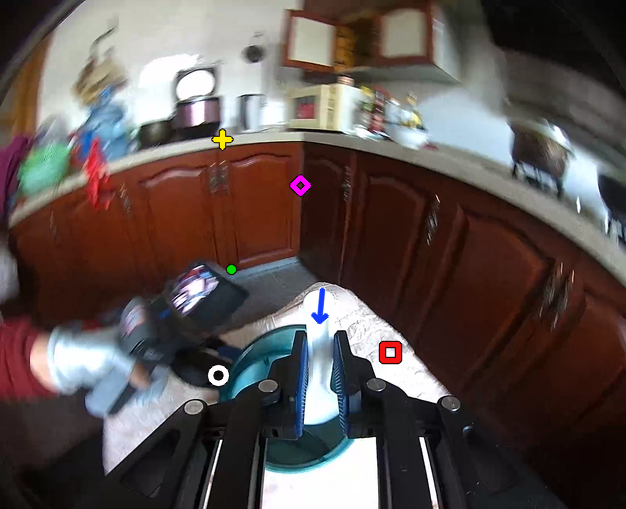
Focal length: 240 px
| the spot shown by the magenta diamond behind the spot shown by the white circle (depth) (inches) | 40.0 |
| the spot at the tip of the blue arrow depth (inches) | 4.4 |
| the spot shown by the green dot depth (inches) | 49.6 |
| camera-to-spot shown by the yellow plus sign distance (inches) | 33.6 |
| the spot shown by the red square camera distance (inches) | 11.5 |
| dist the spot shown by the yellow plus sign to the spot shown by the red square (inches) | 40.2 |
